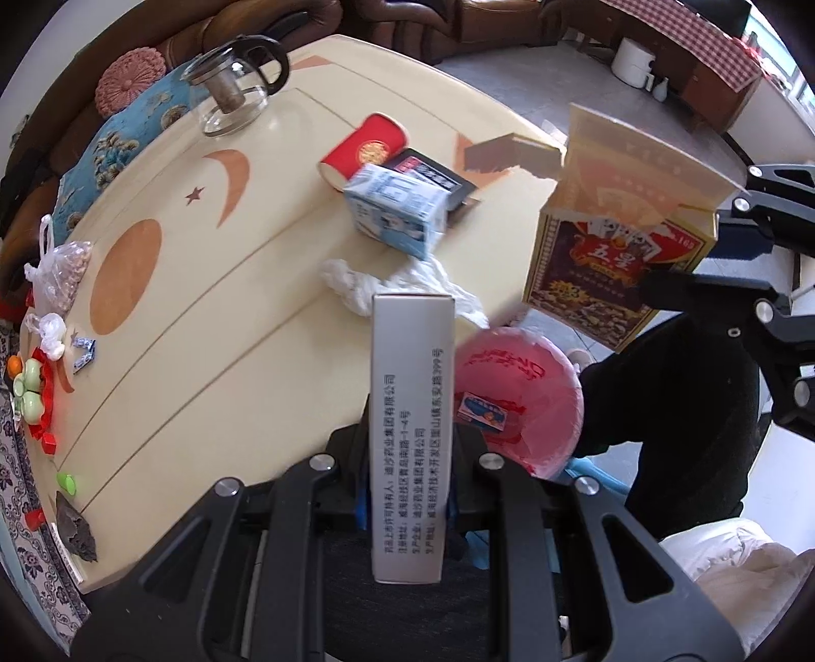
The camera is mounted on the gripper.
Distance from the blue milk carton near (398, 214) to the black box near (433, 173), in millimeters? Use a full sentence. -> Measured point to point, the black box near (433, 173) and the blue milk carton near (398, 214) are 94 mm apart.
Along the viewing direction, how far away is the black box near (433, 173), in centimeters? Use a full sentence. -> The z-distance from the camera to the black box near (433, 173) is 29.9 cm.
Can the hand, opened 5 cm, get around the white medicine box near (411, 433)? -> Yes.
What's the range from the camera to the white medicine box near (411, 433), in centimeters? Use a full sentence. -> The white medicine box near (411, 433) lies at roughly 7.2 cm from the camera.
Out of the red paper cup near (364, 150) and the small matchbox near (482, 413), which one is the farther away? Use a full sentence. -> Out of the red paper cup near (364, 150) and the small matchbox near (482, 413), the one further from the camera is the small matchbox.
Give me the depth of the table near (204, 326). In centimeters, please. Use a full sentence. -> The table near (204, 326) has a depth from the camera of 29.6 cm.
